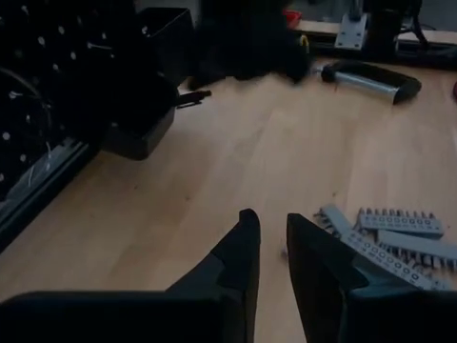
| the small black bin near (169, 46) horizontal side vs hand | Left |
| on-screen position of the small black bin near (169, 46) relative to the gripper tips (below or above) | Above |
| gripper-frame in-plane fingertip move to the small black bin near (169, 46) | Left: 0.10 metres, up: 0.07 metres |
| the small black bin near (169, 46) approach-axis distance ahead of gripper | 0.32 metres |
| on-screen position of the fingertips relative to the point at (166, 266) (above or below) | Above |
